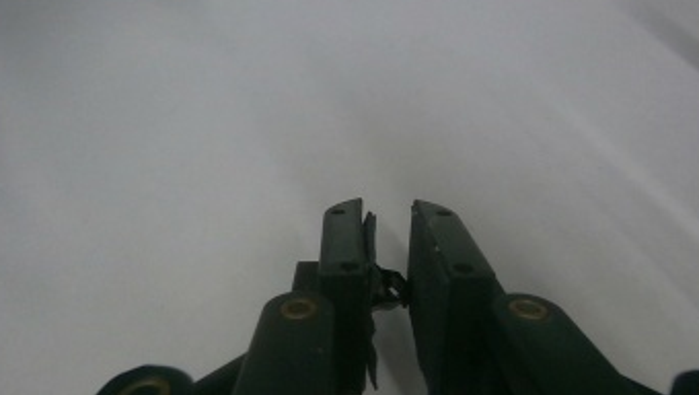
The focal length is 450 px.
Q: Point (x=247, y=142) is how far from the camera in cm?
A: 15
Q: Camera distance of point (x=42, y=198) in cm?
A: 14
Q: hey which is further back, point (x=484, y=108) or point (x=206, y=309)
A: point (x=484, y=108)
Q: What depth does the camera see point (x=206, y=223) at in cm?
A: 13
